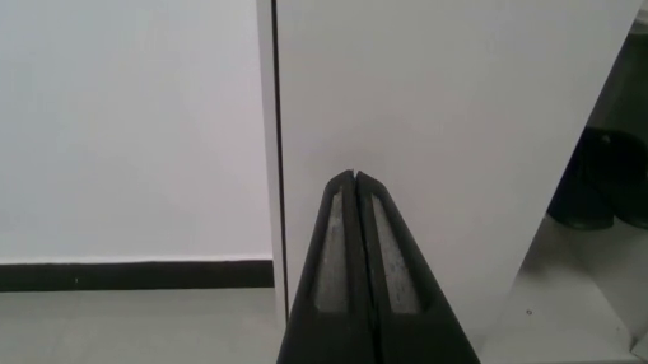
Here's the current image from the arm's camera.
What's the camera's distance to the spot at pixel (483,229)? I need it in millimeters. 375 millimeters
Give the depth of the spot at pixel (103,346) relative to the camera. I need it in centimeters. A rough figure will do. 68 centimeters
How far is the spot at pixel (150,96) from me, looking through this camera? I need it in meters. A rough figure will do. 0.57 meters
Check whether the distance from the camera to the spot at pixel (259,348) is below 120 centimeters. yes
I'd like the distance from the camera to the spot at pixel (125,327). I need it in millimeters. 709 millimeters
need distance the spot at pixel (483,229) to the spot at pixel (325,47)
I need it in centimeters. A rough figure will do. 22 centimeters
